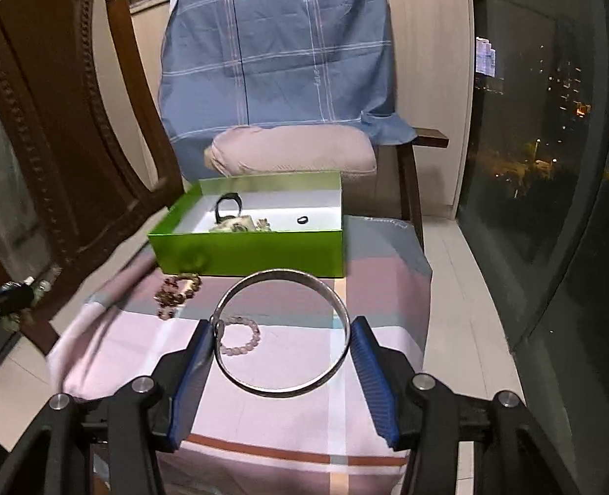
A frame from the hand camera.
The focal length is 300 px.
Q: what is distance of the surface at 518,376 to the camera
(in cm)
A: 65.1
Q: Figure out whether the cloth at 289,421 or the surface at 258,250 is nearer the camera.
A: cloth at 289,421
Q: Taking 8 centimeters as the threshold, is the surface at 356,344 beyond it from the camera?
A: Yes.
